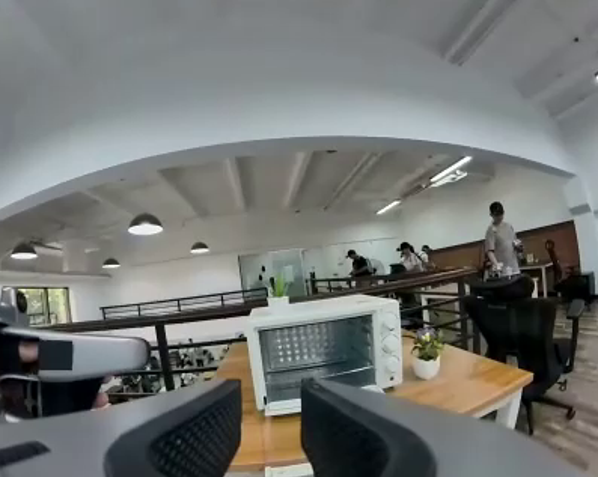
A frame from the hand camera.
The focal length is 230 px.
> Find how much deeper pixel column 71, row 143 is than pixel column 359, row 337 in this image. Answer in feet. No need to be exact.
2 feet
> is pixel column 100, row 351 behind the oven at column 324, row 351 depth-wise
no
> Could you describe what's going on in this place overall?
This is a bright, open indoor workspace with white walls, a sloped ceiling and dark railings. A white toaster oven sits on a wooden table in front of the gripper, with small potted plants on and beside it. Several people are standing or working in the background.
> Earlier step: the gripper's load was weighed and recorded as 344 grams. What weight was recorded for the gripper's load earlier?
The recorded weight was 344 grams.
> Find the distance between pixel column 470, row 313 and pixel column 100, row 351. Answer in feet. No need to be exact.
5 feet
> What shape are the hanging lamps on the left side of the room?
Dome-shaped
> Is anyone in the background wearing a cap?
Yes, the person standing on the right is wearing a dark cap.
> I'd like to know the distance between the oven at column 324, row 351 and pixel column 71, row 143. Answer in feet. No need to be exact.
8 feet
